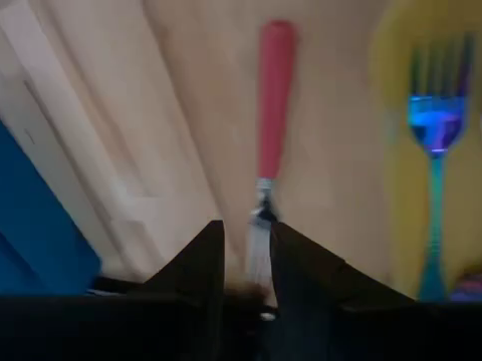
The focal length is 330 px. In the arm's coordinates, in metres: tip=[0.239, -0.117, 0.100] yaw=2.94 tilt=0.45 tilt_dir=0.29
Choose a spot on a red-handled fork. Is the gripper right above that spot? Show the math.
Red-handled fork: pixel (273, 100)
Going straight down, the gripper lands at: (316, 122)
Offset right in the picture ≈ -0.026 m
Offset up in the picture ≈ 0.013 m
Picture right, in the arm's axes = (cos(yaw), sin(yaw)) = (cos(2.94), sin(2.94)) = (-0.980, 0.200)
Picture up, in the arm's axes = (-sin(yaw), cos(yaw)) = (-0.200, -0.980)
Move = offset right * picture right + offset up * picture up = -0.026 * (-0.980, 0.200) + 0.013 * (-0.200, -0.980) = (0.023, -0.018) m
Target = tip + move = (0.239, -0.117) + (0.023, -0.018) = (0.262, -0.135) m
Distance to move = sqrt(0.023^2 + (-0.018)^2) = 0.029 m
Lined up (within 0.02 m)? 0.029 >= 0.02, so no
